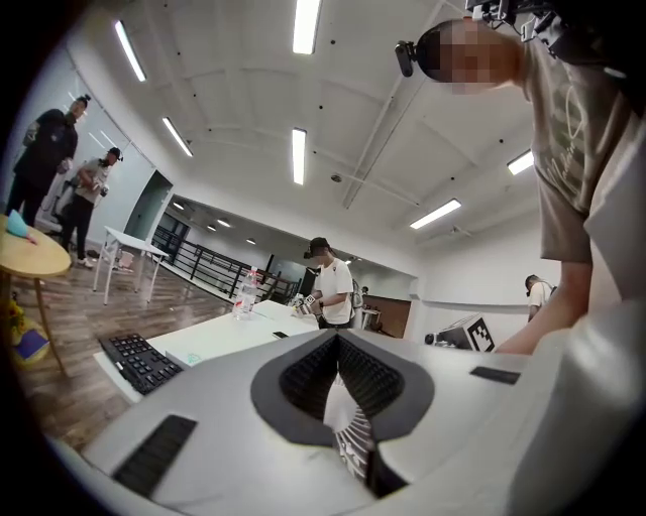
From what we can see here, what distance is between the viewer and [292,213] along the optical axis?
3.672 m

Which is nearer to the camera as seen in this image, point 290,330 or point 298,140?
point 290,330

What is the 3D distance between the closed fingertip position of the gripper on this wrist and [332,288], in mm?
1295

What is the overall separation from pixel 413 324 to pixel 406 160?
13.058ft

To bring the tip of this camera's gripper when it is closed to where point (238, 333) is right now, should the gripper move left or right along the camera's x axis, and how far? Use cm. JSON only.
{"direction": "left", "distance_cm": 42.3}

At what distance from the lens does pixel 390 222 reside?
405.9 centimetres

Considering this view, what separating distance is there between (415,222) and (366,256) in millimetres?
1514

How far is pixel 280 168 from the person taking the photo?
3395 millimetres

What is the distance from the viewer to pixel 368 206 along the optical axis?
12.218 ft

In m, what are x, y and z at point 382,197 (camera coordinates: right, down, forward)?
(1.052, -1.222, 3.253)

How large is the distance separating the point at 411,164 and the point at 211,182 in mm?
4889

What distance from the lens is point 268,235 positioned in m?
4.936

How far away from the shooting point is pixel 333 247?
373.3 centimetres

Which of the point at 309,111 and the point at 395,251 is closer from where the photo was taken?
the point at 309,111

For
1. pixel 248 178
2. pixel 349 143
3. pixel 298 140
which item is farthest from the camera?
pixel 248 178

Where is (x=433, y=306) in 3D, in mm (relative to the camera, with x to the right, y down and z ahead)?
(2443, 1404, 3281)

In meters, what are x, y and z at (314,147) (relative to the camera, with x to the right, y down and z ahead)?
(-0.419, -2.062, 2.668)

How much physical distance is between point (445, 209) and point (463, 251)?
1.531 m

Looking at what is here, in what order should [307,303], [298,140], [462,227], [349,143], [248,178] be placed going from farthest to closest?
[248,178]
[462,227]
[349,143]
[298,140]
[307,303]

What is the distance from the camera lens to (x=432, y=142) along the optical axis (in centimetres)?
173.9

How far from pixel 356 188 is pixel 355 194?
0.152 meters

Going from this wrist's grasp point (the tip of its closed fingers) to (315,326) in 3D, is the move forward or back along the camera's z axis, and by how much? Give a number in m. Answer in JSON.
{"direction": "forward", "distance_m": 1.063}

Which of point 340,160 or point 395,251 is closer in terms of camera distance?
point 340,160

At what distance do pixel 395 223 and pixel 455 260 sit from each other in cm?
183.9

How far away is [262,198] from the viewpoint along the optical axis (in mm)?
3572

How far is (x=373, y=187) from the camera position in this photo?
307.3 centimetres

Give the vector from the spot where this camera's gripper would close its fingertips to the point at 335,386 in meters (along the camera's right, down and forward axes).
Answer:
(-0.007, 0.391, 0.288)
